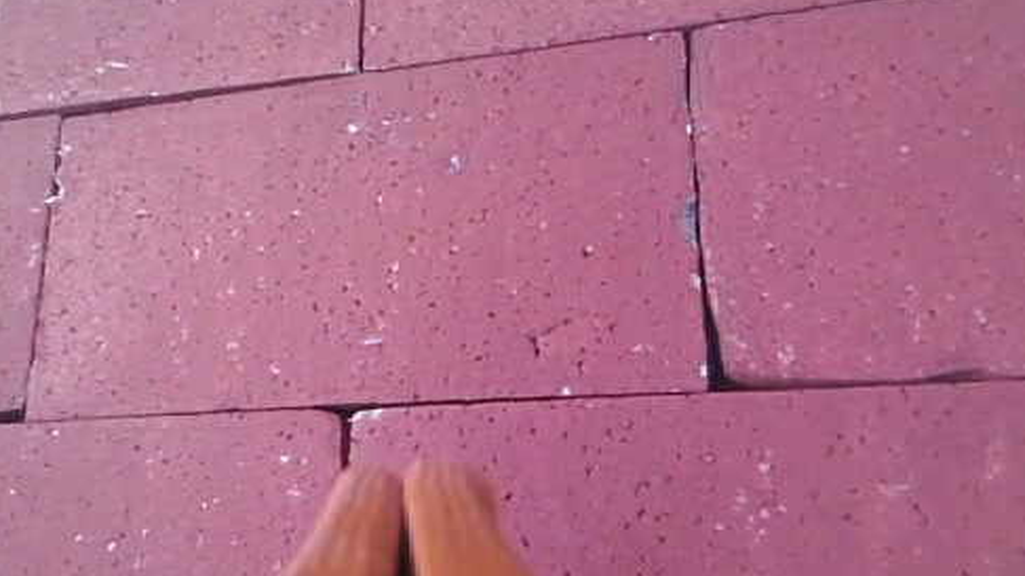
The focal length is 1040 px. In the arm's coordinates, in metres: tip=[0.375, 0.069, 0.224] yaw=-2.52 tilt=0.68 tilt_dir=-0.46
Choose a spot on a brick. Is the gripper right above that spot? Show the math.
Brick: at (895, 146)
Going straight down, the gripper lands at: (638, 529)
Gap right in the image ~ 0.076 m
Gap up in the image ~ 0.110 m
Image right, in the arm's axes = (cos(yaw), sin(yaw)) = (cos(-2.52), sin(-2.52)) = (-0.813, -0.582)
Image up, in the arm's axes = (-sin(yaw), cos(yaw)) = (0.582, -0.813)
Move = gap right * image right + gap up * image up = 0.076 * (-0.813, -0.582) + 0.110 * (0.582, -0.813) = (0.002, -0.134) m
New position = tip + move = (0.375, 0.069) + (0.002, -0.134) = (0.377, -0.065) m
Length of the move = sqrt(0.002**2 + (-0.134)**2) = 0.134 m
Lined up (within 0.02 m)? 0.134 >= 0.02, so no
